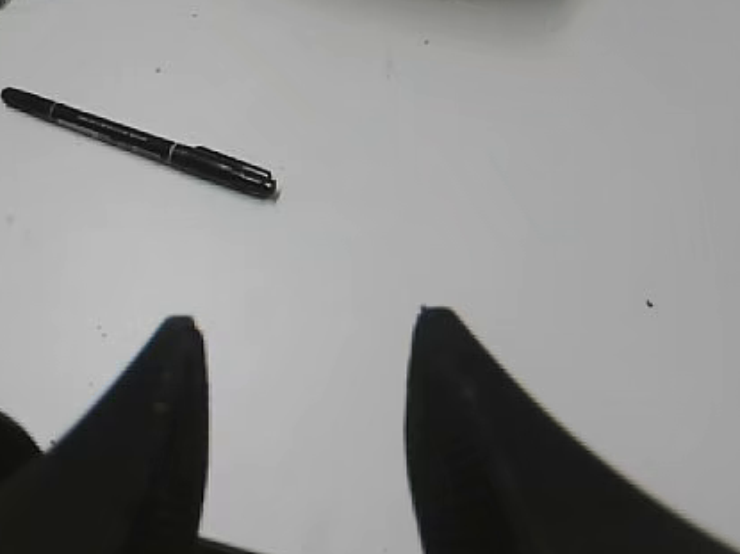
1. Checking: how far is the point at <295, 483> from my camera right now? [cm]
32.4 cm.
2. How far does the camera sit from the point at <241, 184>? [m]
0.372 m.
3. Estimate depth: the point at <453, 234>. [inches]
14.7 in.
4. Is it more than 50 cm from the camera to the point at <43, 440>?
No.
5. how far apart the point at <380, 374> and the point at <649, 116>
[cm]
17.9 cm.
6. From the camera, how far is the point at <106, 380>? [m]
0.337 m.
